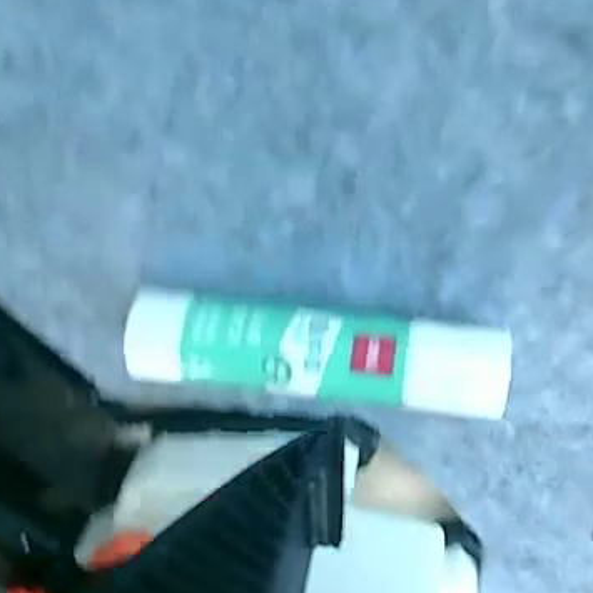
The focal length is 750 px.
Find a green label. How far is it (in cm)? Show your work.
Pixel: (318, 356)
Edges: (180, 339), (405, 362)
Size in the image = √((405 - 180)² + (362 - 339)²) = 226 px
True size ≈ 4.9 cm
Depth = focal length · true size / size in the image = 750 · 4.9 / 226 = 16.3 cm
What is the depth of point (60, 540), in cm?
20.3
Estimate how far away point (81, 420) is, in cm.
19.2
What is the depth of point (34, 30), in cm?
14.0
